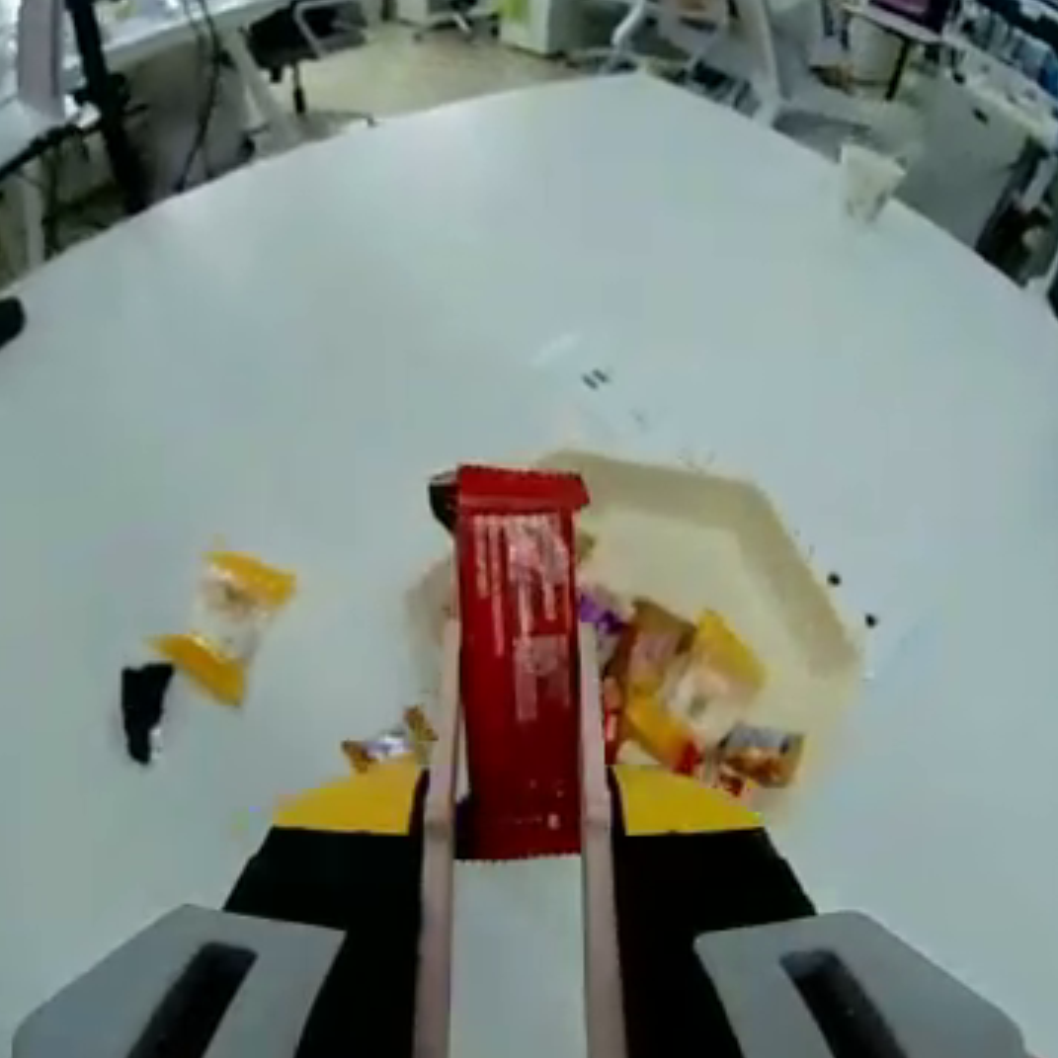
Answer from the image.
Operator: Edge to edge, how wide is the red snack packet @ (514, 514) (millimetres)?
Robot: 24
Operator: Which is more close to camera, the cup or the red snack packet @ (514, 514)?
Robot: red snack packet
